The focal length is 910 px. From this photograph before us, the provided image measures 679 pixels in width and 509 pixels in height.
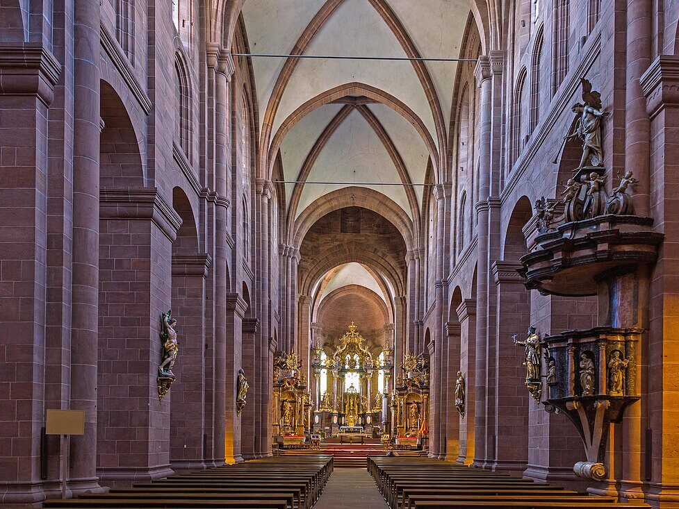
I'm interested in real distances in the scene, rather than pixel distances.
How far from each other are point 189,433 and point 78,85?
38.5 feet

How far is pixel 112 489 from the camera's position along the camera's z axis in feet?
39.2

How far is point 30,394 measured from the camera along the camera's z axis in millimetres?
10026

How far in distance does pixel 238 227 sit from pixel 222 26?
21.3ft

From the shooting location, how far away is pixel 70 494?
10733 mm

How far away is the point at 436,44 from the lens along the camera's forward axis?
30872 millimetres

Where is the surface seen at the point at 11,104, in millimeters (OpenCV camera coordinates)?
(-3707, -1697, 10313)

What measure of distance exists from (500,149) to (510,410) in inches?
263

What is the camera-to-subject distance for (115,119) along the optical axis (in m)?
14.6

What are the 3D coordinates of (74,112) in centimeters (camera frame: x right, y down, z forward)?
(-330, -177, 1134)

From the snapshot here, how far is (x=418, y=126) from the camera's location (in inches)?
1404

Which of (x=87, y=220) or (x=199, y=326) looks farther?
(x=199, y=326)

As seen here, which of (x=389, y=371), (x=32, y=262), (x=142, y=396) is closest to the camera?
(x=32, y=262)

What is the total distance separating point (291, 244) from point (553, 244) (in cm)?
3494

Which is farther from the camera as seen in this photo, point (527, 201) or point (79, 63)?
point (527, 201)

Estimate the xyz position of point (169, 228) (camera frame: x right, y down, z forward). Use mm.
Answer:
(-3101, -481, 16569)

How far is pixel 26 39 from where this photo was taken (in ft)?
33.7

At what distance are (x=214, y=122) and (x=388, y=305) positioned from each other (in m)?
43.0

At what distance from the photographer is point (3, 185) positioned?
1023 centimetres

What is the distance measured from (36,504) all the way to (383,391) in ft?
187

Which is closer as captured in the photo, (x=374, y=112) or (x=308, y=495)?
(x=308, y=495)

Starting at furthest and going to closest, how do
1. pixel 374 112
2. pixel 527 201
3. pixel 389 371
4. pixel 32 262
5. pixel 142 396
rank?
pixel 389 371 → pixel 374 112 → pixel 527 201 → pixel 142 396 → pixel 32 262

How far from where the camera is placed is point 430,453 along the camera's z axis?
35.9 meters
